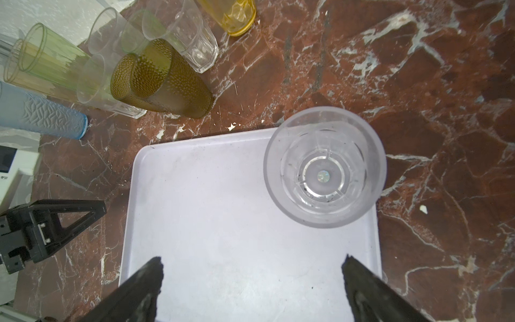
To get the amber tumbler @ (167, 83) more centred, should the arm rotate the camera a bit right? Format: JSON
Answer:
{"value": "no"}
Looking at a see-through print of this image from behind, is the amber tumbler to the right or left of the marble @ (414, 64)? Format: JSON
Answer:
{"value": "right"}
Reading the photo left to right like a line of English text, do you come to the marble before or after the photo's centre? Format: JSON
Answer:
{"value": "after"}
